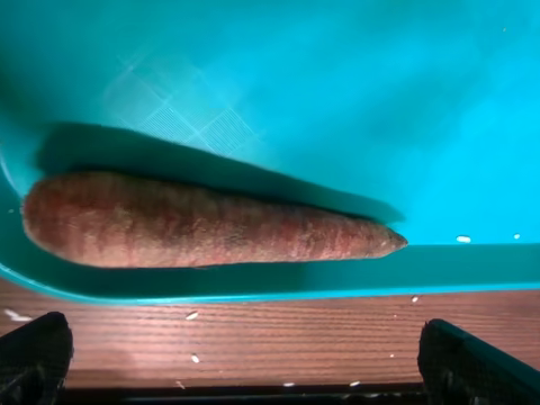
- how much to move the arm left or right and up or down so it lines up with the carrot at pixel <111, 219>
I need it in cm.
- 3.4 centimetres to the left, 2.6 centimetres up
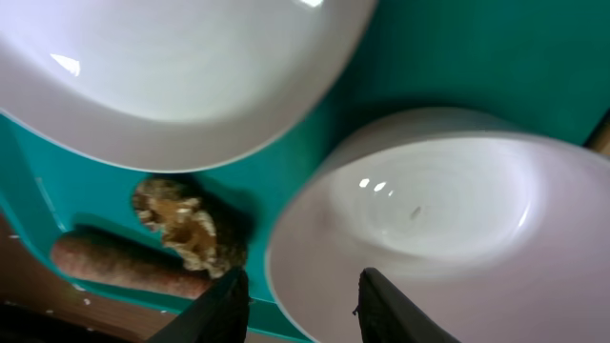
- how much to move the arm left or right and up or down so it lines up with the large teal tray at pixel <505, 57>
I need it in cm.
- 6.9 centimetres to the right, 6.3 centimetres up
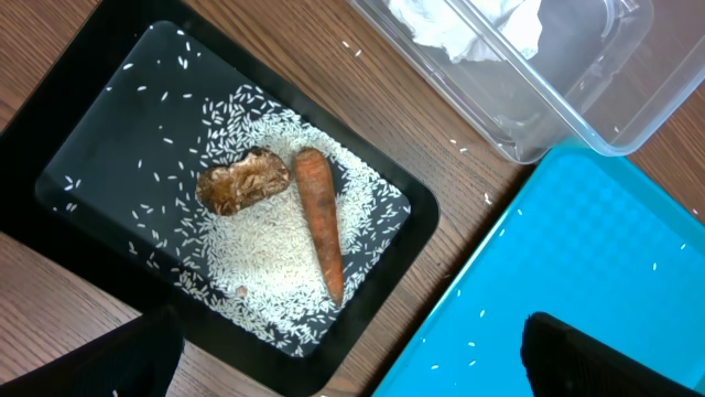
- how much to move the arm left or right and up or down so it lines up with the shallow black rectangular tray at pixel <47, 117>
I need it in cm.
- 20.4 centimetres to the left, 1.7 centimetres up
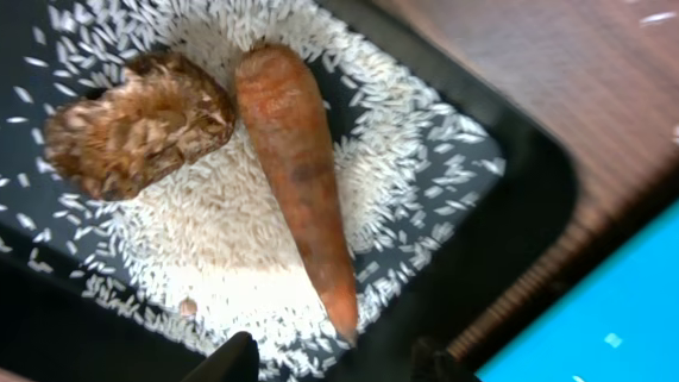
- how much to move the arm left or right and up or down so it lines up with the carrot at pixel <280, 100>
I need it in cm.
- 1.6 centimetres to the left, 5.2 centimetres up
